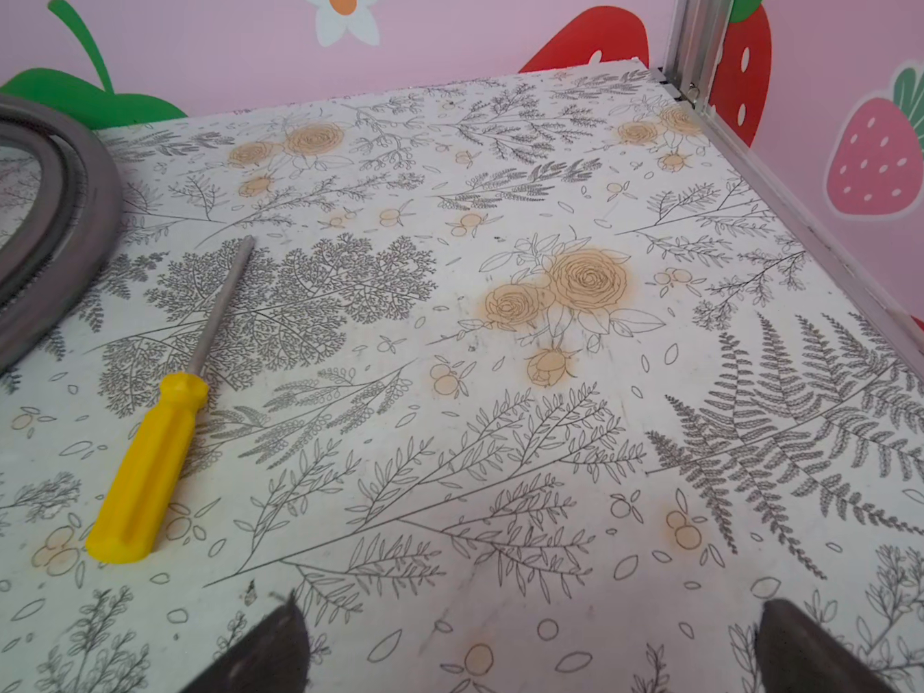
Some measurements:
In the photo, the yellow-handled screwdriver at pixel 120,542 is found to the left of the gripper.
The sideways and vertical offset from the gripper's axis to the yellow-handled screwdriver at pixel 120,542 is 141 millimeters left and 30 millimeters down.
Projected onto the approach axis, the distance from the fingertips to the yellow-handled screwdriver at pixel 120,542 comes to 53 millimeters.
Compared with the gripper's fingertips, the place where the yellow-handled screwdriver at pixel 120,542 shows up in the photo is higher.
